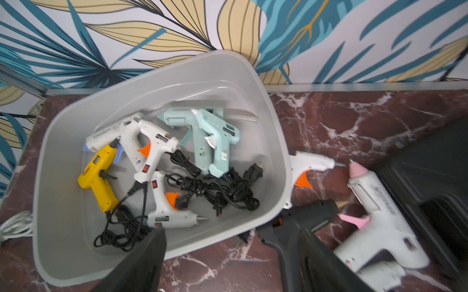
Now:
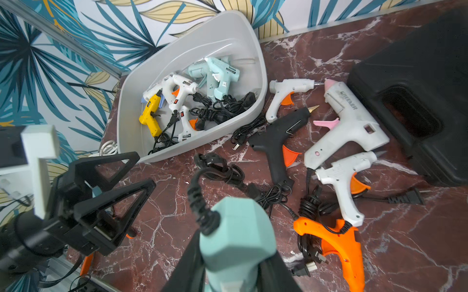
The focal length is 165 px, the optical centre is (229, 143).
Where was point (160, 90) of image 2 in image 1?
[117, 139]
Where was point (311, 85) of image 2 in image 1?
[331, 166]
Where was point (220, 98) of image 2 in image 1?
[218, 176]
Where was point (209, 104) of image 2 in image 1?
[198, 174]
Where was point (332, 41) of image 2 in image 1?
[345, 110]
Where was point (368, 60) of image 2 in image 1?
[405, 159]
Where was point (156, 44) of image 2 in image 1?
[111, 66]
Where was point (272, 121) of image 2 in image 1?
[287, 209]
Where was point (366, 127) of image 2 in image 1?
[404, 239]
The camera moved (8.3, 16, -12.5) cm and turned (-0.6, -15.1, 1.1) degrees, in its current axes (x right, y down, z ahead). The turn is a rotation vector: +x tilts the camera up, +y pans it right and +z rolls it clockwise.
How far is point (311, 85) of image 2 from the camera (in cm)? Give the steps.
In image 1: (331, 166)
Lens distortion: small
Corrected for the turn = (331, 166) rotated by (0.6, 15.1, -1.1) degrees = (405, 167)
Disparity in x = 405 - 311 = 94 px
Pixels from centre = 405 - 229 = 176 px
Depth = (focal length * move right - pixels from centre * move ahead) / disparity = (165 * 8.3 - 176 * (-12.5)) / 94 = (1369.5 - (-2200)) / 94 = 3569.5 / 94 = 38.0 cm
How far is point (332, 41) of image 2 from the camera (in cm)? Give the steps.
In image 1: (345, 110)
Lens distortion: small, but non-square pixels can throw off triangulation
Estimated depth: about 41.0 cm
